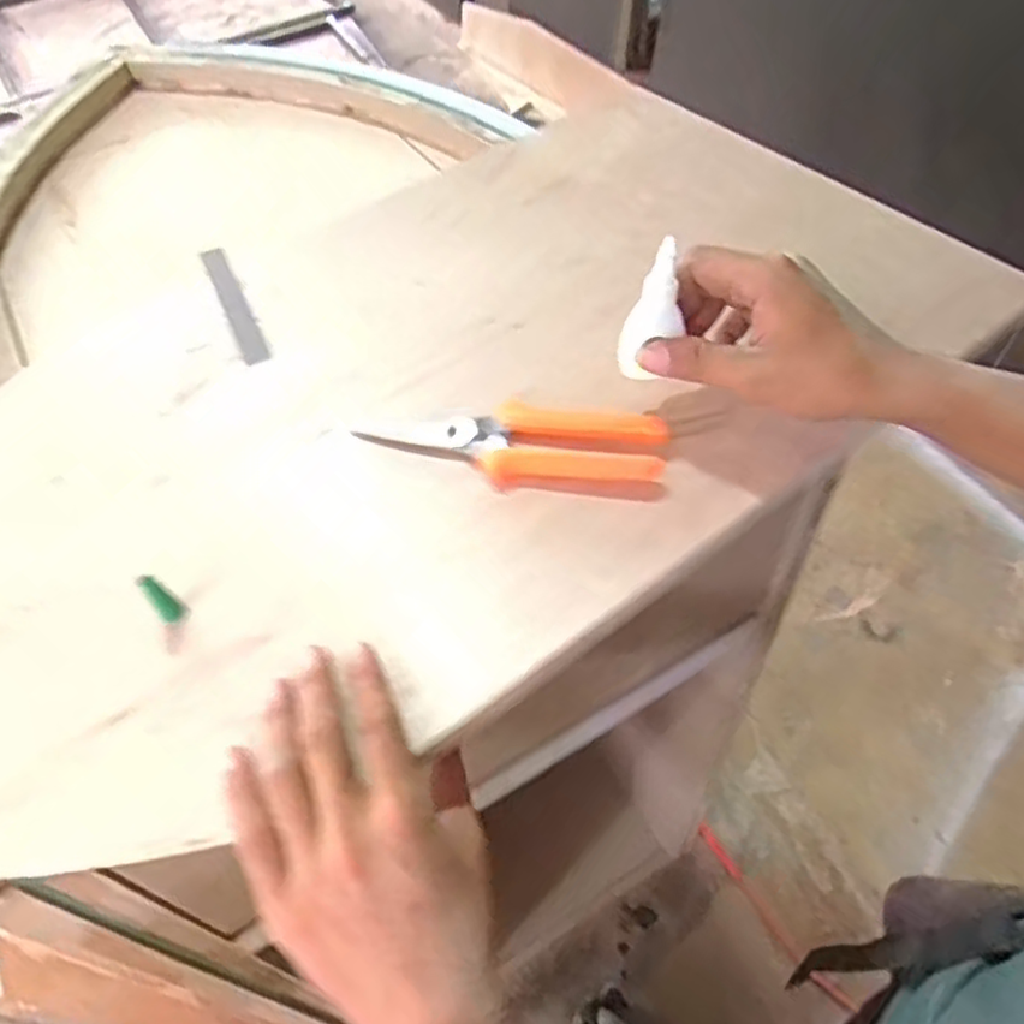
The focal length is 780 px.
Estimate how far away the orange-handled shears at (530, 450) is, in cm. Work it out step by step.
Opposite edges: (353, 436), (669, 430)
Actual span across the line of sight ≈ 18.3 cm
Span in pixels = sqrt((669 - 353)^2 + (436 - 430)^2) = 316 px
Distance from the camera = focal length * actual span / span in pixels = 780 * 18.3 / 316 = 45.2 cm
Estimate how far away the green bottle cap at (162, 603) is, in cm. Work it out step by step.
Opposite edges: (144, 575), (179, 623)
Actual span across the line of sight ≈ 3.0 cm
Span in pixels = sqrt((179 - 144)^2 + (623 - 575)^2) = 59 px
Distance from the camera = focal length * actual span / span in pixels = 780 * 3.0 / 59 = 39.7 cm
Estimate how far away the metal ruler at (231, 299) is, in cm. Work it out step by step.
Opposite edges: (212, 249), (260, 363)
Actual span across the line of sight ≈ 9.0 cm
Span in pixels = sqrt((260 - 212)^2 + (363 - 249)^2) = 124 px
Distance from the camera = focal length * actual span / span in pixels = 780 * 9.0 / 124 = 56.6 cm
